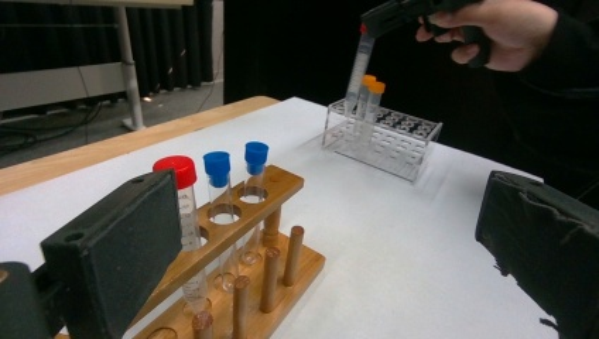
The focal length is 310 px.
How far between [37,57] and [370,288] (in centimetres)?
209.0

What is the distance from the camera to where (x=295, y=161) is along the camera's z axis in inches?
17.90

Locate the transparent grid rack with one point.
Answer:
(384, 139)

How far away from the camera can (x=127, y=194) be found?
69 mm

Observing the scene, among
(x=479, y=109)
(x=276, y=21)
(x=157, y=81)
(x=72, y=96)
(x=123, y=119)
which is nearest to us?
(x=479, y=109)

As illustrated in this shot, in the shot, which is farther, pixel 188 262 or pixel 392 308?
pixel 392 308

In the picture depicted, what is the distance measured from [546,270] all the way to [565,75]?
0.362m

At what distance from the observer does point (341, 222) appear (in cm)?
34.6

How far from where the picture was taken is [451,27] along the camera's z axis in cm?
32.7

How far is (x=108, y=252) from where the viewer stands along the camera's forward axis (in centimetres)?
5.8

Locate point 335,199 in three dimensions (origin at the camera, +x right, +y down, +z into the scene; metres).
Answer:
(0.046, 0.038, 0.383)

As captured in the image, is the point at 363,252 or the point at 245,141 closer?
the point at 363,252

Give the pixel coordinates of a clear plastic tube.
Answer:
(359, 67)

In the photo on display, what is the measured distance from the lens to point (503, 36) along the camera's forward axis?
0.316 m

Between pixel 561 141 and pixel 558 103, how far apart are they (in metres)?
0.056

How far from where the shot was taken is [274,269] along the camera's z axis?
20.1 centimetres

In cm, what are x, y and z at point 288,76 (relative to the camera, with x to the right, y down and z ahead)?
(-4.4, -43.3, 143.1)

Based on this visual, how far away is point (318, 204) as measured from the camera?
1.218ft

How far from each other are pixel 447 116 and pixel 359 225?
765mm
